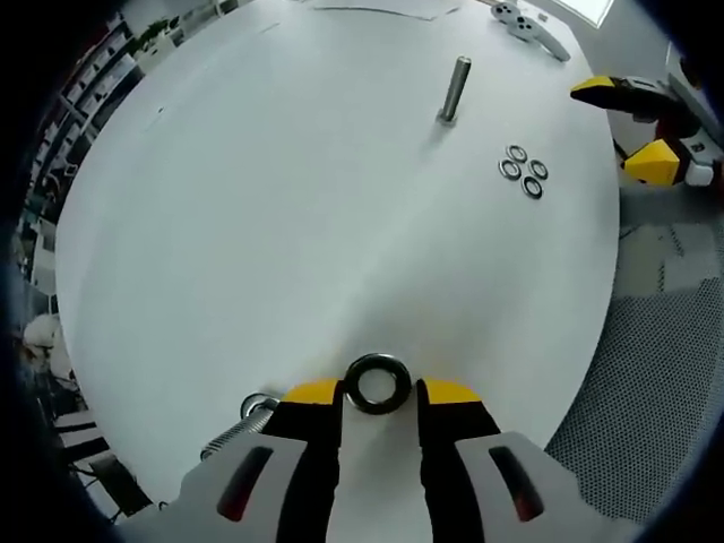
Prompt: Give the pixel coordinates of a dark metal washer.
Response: (378, 384)

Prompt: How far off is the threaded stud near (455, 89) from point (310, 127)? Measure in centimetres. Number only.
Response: 11.0

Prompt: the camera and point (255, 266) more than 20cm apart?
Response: No

